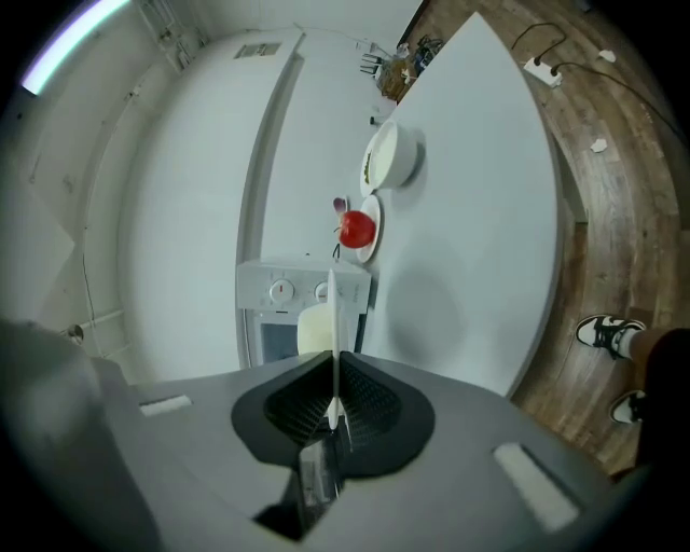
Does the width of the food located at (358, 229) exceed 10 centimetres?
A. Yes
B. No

B

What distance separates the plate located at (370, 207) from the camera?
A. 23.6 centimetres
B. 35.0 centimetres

B

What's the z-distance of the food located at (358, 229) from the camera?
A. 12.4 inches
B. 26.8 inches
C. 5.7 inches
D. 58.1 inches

A

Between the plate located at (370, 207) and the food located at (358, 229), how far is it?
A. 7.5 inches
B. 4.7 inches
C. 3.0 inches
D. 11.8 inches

C

